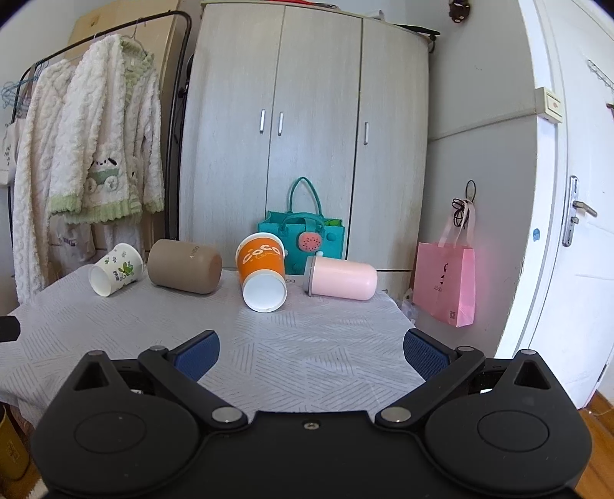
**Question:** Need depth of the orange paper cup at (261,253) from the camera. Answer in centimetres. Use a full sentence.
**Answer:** The camera sees the orange paper cup at (261,253) at a depth of 42.2 cm.

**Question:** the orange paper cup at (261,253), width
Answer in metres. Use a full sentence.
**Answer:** Edge to edge, the orange paper cup at (261,253) spans 0.069 m.

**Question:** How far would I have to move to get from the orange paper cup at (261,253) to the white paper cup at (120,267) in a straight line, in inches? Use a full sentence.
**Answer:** Measured in 3D, the distance from the orange paper cup at (261,253) to the white paper cup at (120,267) is 9.0 in.

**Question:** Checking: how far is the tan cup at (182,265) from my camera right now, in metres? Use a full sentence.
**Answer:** The tan cup at (182,265) sits 0.394 m from the camera.

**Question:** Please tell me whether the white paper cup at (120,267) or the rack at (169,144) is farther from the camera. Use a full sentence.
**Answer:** Between the rack at (169,144) and the white paper cup at (120,267), the one that lies farther from the camera is the rack.

